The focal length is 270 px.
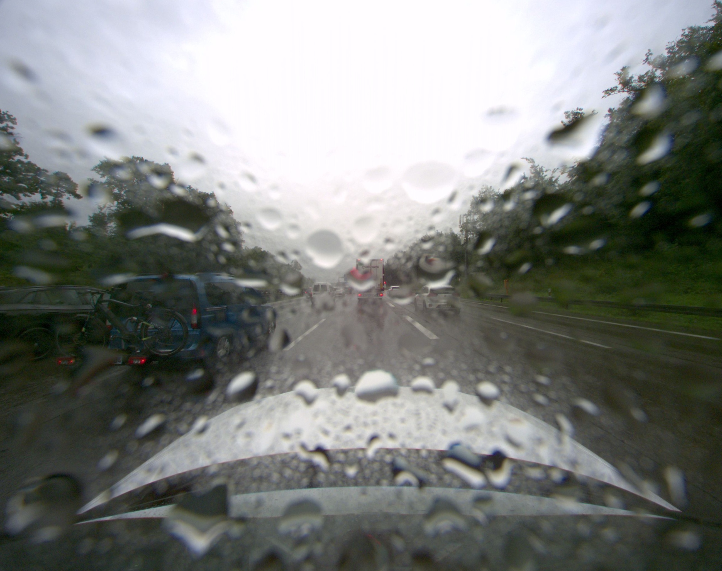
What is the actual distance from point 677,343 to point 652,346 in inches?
41.5

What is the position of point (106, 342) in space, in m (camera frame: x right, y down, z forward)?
(-3.59, 0.80, 3.73)

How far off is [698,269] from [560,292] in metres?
7.42

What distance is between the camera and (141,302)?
384 centimetres

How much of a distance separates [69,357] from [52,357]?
47 cm

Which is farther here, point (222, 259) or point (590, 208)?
point (222, 259)

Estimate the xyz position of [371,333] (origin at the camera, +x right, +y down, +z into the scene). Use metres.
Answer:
(0.48, 4.52, 24.78)

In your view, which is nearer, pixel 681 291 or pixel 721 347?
pixel 721 347

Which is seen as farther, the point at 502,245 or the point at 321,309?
the point at 502,245

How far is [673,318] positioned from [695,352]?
6.59 metres

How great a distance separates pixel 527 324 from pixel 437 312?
365 centimetres

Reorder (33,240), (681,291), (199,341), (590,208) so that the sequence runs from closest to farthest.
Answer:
(199,341)
(681,291)
(590,208)
(33,240)

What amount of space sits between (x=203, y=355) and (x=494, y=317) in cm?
1152

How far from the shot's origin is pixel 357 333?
2485cm

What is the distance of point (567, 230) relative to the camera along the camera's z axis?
2550 centimetres

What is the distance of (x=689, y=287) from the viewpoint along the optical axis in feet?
40.1

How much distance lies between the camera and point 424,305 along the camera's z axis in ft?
41.9

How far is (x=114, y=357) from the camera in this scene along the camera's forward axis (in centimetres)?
368

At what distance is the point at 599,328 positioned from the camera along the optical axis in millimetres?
9191

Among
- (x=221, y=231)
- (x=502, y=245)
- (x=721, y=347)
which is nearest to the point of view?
(x=721, y=347)

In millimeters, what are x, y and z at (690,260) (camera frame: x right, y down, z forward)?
(17588, -1251, 14667)

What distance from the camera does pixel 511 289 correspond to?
91.3 ft

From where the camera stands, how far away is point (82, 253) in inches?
1752
